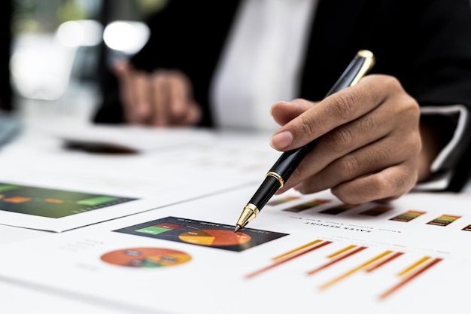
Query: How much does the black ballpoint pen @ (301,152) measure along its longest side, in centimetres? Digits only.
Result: 12.8
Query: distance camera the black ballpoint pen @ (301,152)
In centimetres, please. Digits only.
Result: 50.2
